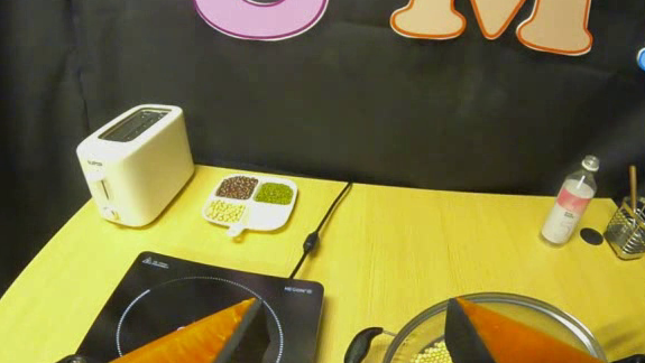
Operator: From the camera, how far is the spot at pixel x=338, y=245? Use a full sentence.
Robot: Seen from the camera, the spot at pixel x=338, y=245 lies at a depth of 56.5 cm.
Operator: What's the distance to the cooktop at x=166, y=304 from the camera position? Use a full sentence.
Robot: Relative to the camera, the cooktop at x=166, y=304 sits at a depth of 39.2 cm.
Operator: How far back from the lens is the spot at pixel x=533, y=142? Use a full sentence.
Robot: The camera's distance to the spot at pixel x=533, y=142 comes out to 57.7 cm.
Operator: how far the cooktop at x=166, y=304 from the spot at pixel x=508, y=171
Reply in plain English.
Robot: Straight-line distance, the cooktop at x=166, y=304 to the spot at pixel x=508, y=171: 63.3 cm.
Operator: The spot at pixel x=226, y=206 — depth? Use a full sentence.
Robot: The spot at pixel x=226, y=206 has a depth from the camera of 62.0 cm.
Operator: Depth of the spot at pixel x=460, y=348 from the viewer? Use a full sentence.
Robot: From the lens, the spot at pixel x=460, y=348 is about 12.5 cm away.
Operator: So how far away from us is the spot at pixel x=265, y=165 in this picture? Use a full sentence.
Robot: Looking through the camera, the spot at pixel x=265, y=165 is about 71.9 cm away.
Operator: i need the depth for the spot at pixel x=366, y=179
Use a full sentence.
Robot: In camera coordinates, the spot at pixel x=366, y=179 has a depth of 69.9 cm.
